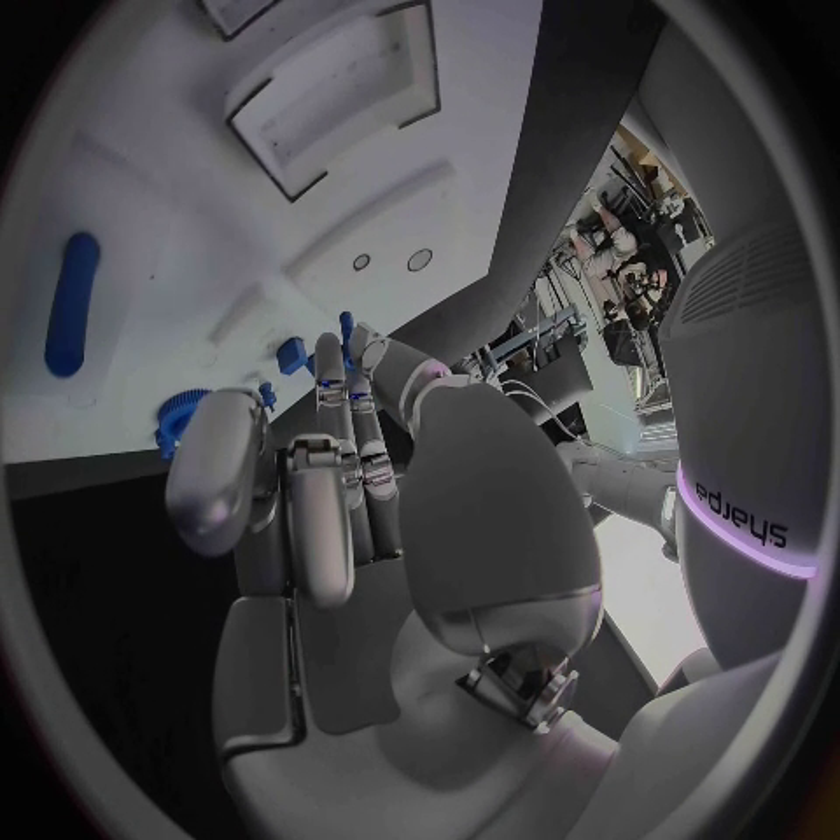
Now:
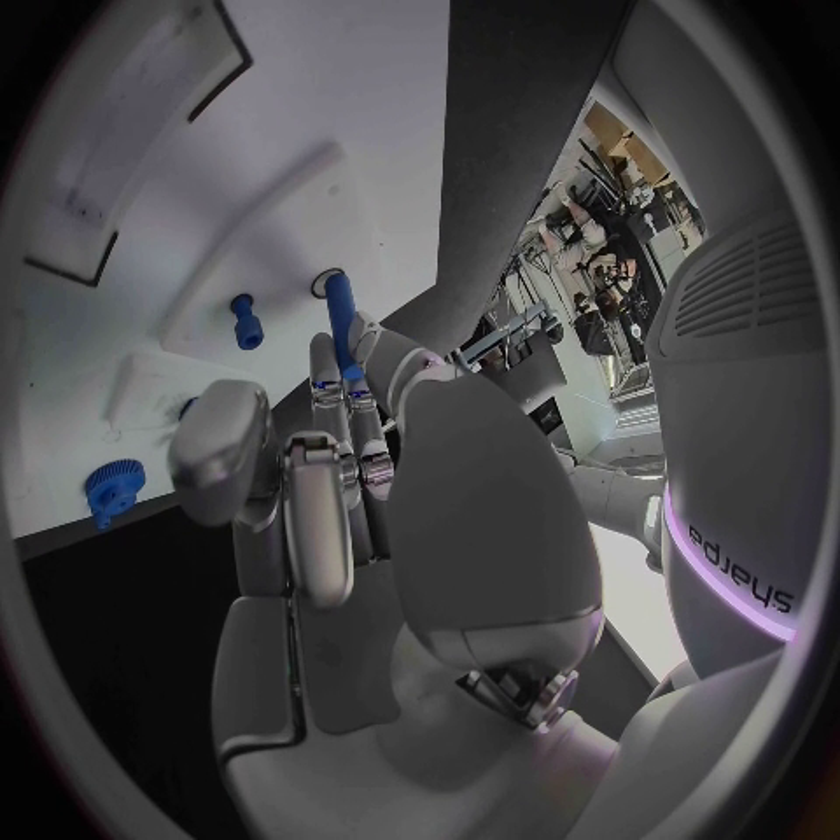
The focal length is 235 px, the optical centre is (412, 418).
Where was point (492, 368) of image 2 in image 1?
[519, 369]
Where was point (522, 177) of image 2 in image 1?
[561, 193]
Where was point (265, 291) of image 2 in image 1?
[379, 256]
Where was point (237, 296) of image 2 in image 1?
[360, 255]
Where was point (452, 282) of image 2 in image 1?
[498, 275]
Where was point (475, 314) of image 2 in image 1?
[511, 310]
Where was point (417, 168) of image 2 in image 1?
[492, 185]
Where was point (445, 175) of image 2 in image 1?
[508, 191]
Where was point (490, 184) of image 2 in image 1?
[538, 198]
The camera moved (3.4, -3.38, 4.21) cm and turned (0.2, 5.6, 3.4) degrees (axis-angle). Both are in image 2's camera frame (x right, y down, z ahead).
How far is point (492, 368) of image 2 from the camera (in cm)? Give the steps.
Same point in image 1: (519, 369)
Lens distortion: small
With the camera's turn undone = (519, 369) rotated by (-0.2, -5.6, -3.4) degrees = (489, 366)
Shift in x = 489 − 492 = -3 px, too small to triangulate
Estimated depth ≈ 149.4 cm
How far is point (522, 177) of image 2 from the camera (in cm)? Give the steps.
Same point in image 1: (561, 193)
Lens distortion: too large to triangulate
Estimated depth ≈ 14.0 cm
